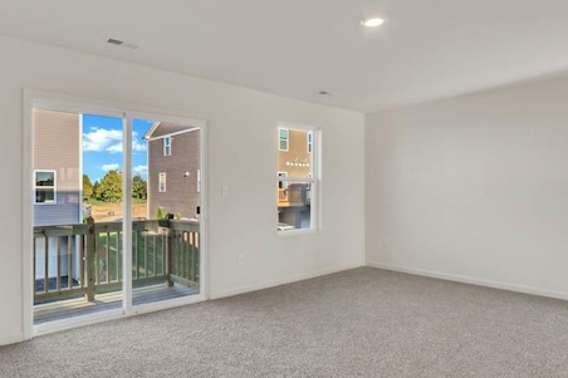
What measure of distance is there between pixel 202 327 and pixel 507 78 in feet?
13.9

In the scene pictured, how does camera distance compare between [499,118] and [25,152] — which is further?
[499,118]

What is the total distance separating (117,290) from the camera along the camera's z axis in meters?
3.94

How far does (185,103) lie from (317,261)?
2943 millimetres

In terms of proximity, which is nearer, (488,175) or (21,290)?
(21,290)

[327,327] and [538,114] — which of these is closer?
[327,327]

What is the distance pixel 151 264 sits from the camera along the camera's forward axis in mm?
4198

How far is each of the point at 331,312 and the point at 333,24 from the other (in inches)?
106

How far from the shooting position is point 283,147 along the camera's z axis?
216 inches

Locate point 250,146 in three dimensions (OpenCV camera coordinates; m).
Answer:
(-0.42, -0.52, 4.94)

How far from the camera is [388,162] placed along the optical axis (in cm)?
638

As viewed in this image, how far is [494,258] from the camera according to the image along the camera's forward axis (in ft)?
17.6

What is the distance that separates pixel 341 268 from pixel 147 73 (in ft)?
13.0

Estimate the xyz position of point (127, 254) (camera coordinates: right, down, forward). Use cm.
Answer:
(-153, 64, 378)

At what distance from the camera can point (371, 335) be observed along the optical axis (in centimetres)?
350

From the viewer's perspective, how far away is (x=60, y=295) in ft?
12.2

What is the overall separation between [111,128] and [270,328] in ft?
7.91

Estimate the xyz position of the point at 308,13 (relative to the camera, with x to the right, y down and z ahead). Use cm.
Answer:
(16, -123, 287)

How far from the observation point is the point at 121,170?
3.79 meters

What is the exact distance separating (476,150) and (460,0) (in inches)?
123

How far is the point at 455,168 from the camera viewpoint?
5.70m

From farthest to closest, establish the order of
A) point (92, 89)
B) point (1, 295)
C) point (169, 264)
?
1. point (169, 264)
2. point (92, 89)
3. point (1, 295)

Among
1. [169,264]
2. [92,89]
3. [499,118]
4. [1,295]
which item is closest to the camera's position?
[1,295]
